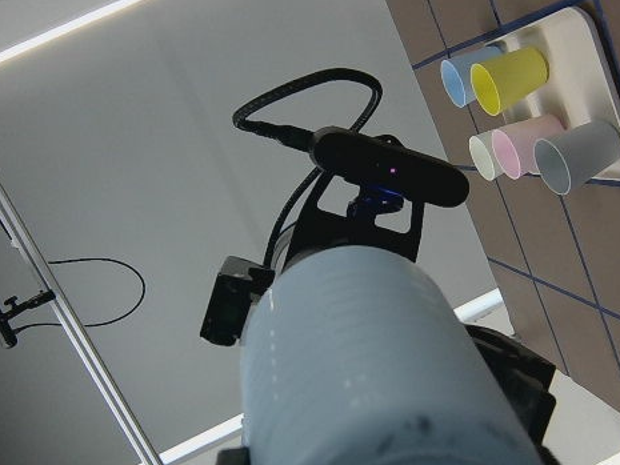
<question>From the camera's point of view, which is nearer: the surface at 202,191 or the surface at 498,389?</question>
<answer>surface at 498,389</answer>
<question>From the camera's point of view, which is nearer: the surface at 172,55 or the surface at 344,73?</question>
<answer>surface at 344,73</answer>
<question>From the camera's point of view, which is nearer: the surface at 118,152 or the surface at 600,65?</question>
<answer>surface at 600,65</answer>
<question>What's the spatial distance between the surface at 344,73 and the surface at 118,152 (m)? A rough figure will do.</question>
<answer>2.2</answer>
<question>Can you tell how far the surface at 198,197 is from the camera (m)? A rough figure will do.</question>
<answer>2.5</answer>
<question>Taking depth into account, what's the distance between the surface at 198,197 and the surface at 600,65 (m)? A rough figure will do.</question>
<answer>1.9</answer>
